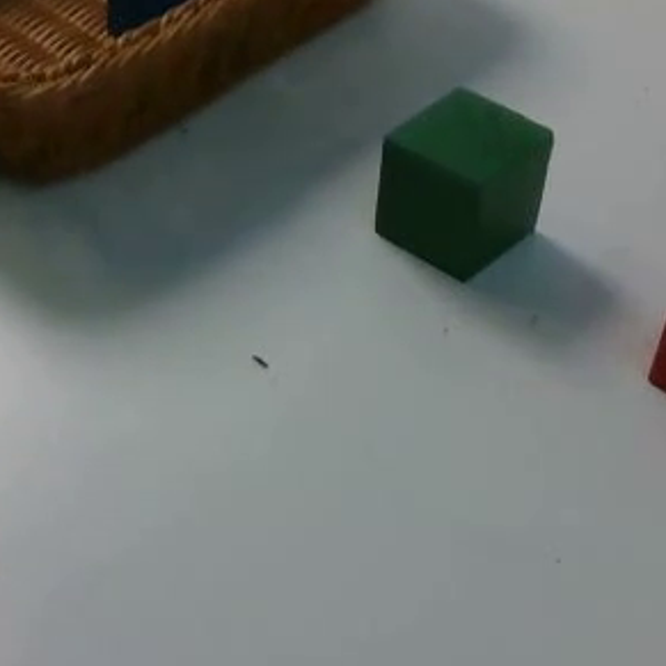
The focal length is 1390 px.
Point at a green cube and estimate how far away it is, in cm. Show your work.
Location: (465, 165)
Edges: (424, 256), (500, 105)
Size in pixels = √((500 − 424)² + (256 − 105)²) = 169 px
Real size ≈ 6.7 cm
Distance = focal length × real size ÷ size in pixels = 1390 × 6.7 ÷ 169 = 55.1 cm
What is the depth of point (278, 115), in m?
0.66
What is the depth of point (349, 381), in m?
0.55
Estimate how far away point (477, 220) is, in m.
0.56
